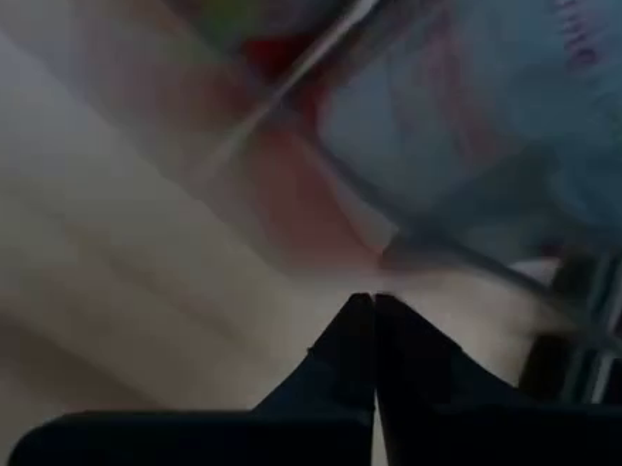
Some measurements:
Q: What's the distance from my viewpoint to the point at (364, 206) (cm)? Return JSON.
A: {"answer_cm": 17.6}
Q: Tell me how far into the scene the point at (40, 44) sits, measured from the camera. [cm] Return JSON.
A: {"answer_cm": 13.4}
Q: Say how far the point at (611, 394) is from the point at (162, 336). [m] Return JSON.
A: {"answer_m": 0.194}
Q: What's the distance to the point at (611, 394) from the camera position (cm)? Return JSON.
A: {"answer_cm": 20.2}
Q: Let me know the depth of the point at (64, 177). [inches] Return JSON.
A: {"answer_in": 5.2}
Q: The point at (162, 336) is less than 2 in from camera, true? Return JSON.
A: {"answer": false}
